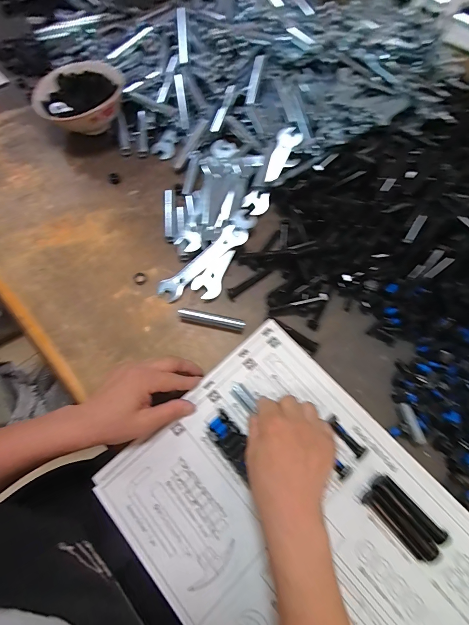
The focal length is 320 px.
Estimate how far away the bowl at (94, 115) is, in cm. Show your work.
Edge pixels: (31, 97), (121, 97)
Physical span ≈ 14.9 cm
Apparent span = 121 − 31 = 90 px
Distance = focal length × physical span ÷ apparent span = 320 × 14.9 ÷ 90 = 53.0 cm
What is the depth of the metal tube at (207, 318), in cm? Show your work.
Edge pixels: (177, 314), (245, 327)
Physical span ≈ 9.2 cm
Apparent span = √((245 − 177)² + (327 − 314)²) = 69 px
Distance = focal length × physical span ÷ apparent span = 320 × 9.2 ÷ 69 = 42.7 cm
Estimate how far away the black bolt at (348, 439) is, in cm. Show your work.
Edge pixels: (330, 417), (362, 455)
Physical span ≈ 5.7 cm
Apparent span = √((362 − 330)² + (455 − 417)²) = 50 px
Distance = focal length × physical span ÷ apparent span = 320 × 5.7 ÷ 50 = 36.5 cm
